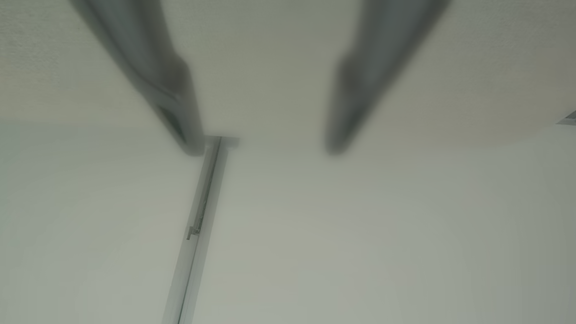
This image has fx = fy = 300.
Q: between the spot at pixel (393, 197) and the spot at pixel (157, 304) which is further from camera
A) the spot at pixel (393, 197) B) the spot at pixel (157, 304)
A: A
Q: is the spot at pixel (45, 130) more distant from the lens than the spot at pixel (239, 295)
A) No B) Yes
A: B
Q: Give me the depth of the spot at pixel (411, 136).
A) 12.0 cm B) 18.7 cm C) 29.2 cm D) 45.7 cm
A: D
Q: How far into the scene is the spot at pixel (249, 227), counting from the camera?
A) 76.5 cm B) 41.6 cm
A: A
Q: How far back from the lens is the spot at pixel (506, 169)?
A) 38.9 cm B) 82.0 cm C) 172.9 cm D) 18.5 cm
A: B
